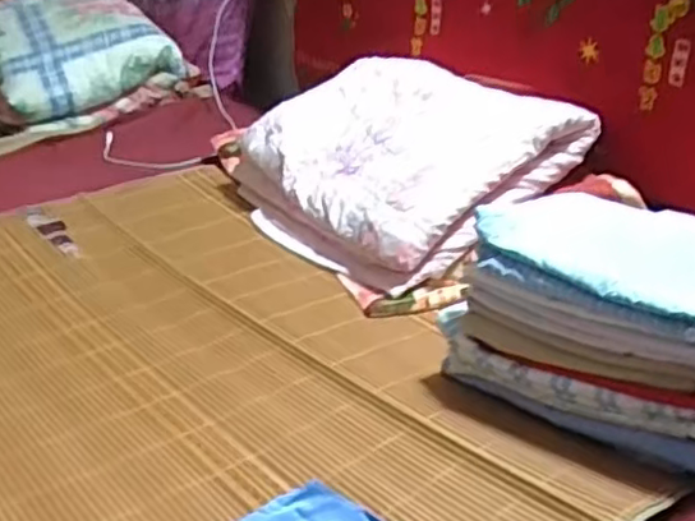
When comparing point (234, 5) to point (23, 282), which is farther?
point (234, 5)

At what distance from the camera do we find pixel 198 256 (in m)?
1.122

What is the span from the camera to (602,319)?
697 mm

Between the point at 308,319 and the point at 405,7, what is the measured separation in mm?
670

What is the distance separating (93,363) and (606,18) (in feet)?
2.606

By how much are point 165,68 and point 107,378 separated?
37.74 inches

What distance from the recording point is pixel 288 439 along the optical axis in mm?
743

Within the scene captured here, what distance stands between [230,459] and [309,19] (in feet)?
3.428

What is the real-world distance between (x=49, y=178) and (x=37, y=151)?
0.122 m

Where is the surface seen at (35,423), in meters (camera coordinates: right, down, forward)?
(-0.292, 0.152, 0.768)

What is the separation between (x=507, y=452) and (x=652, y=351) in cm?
15.1

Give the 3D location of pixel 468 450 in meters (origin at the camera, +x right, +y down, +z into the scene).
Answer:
(0.107, 0.168, 0.714)

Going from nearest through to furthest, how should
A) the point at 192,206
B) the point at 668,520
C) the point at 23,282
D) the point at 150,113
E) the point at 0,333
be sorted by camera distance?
the point at 668,520 → the point at 0,333 → the point at 23,282 → the point at 192,206 → the point at 150,113

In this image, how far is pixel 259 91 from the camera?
181.9cm

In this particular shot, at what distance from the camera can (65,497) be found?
0.677 meters

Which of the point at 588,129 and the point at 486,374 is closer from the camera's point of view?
the point at 486,374

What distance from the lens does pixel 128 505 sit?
26.27 inches

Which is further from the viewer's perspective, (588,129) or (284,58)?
(284,58)

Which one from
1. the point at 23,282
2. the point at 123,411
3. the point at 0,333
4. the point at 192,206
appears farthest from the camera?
the point at 192,206

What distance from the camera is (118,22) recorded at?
160.4 cm

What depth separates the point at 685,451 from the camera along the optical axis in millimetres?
655

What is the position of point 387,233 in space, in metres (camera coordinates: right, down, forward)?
(0.050, -0.034, 1.010)

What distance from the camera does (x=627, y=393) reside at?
2.261ft
